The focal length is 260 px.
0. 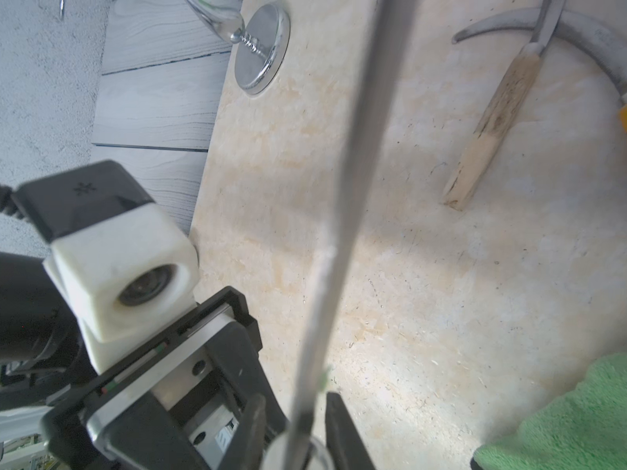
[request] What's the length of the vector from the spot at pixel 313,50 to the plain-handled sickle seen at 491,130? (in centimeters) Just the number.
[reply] 30.8
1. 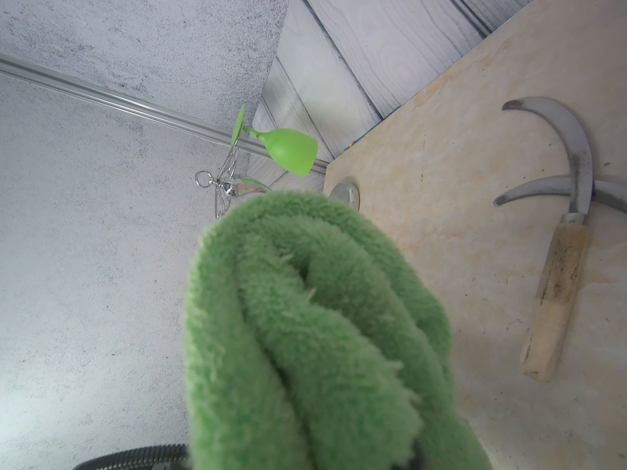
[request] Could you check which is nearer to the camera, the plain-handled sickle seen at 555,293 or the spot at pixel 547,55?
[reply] plain-handled sickle seen at 555,293
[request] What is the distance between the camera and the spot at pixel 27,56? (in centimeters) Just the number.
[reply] 54.9
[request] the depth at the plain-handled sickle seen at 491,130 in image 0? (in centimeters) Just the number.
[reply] 23.9
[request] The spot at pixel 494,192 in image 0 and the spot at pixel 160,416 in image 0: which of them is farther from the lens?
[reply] spot at pixel 494,192 in image 0
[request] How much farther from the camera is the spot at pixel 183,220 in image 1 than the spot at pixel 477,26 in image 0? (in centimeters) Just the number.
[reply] 40.9
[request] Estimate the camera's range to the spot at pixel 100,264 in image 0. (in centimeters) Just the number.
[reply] 6.3
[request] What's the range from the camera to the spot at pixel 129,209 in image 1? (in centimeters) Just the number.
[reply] 64.1
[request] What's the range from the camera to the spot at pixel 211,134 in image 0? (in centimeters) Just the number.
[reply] 66.1
